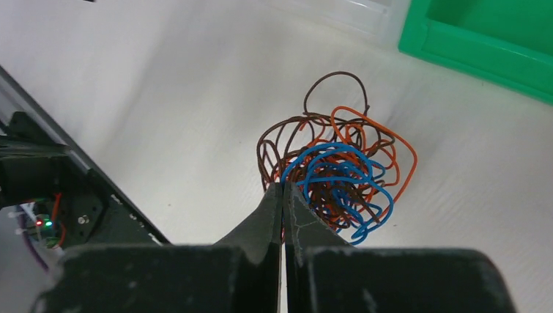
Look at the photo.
Estimate the camera's range to point (x=485, y=304). Measure in cm. Roughly is fine.
3
Estimate how far from the lens point (x=461, y=33) is. Measure in cm. Roughly is fine.
19
Has point (x=412, y=149) got more than 11 cm of space between it and the camera?
yes
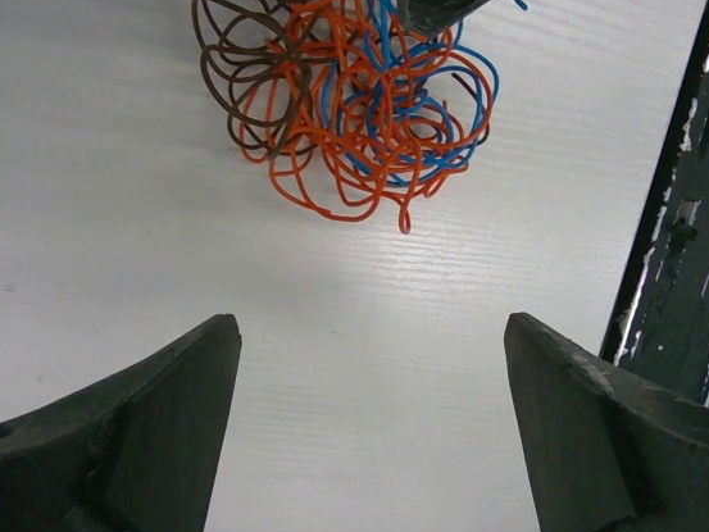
Estimate the camera's range to point (x=446, y=450). Measure in cm. Roughly is fine.
29
Estimate how far from the lens point (x=459, y=274) is. Measure in cm. Roughly is fine.
26
Has point (x=359, y=198) got more than 15 cm of space between it and the camera?
yes
